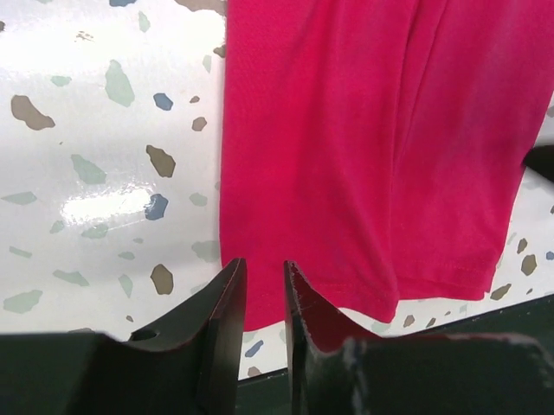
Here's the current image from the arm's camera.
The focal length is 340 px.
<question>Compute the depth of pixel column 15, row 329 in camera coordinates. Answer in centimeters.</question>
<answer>18.9 centimeters</answer>
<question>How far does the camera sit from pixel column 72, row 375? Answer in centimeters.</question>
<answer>3.4 centimeters</answer>
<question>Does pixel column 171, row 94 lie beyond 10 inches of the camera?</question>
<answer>no</answer>
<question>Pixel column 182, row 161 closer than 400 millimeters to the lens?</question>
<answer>yes</answer>
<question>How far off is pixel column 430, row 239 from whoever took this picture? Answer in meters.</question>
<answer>0.227 meters</answer>
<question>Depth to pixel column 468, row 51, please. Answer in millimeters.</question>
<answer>195 millimeters</answer>
